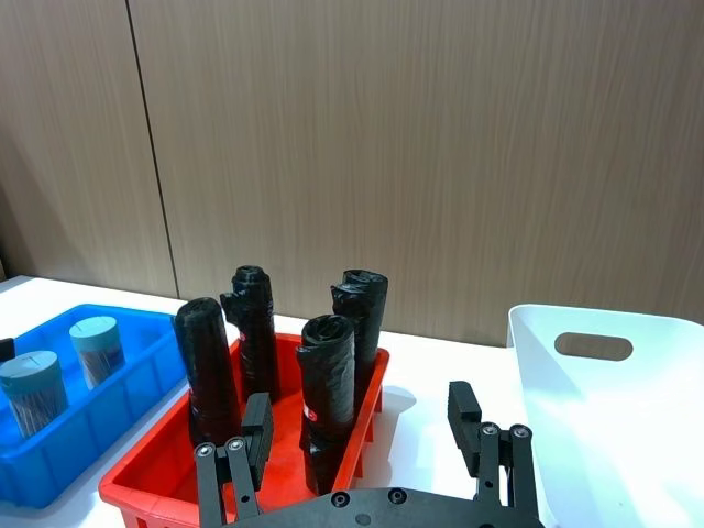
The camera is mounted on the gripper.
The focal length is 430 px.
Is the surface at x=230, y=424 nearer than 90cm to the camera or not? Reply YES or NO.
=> YES
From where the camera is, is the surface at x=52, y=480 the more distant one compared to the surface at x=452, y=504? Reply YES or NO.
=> YES
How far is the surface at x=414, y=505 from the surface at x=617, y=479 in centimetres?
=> about 40.5cm
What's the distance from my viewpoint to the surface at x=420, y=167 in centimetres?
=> about 55.8cm
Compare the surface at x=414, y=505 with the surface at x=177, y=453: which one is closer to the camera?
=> the surface at x=414, y=505
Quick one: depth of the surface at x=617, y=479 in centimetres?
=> about 40.2cm
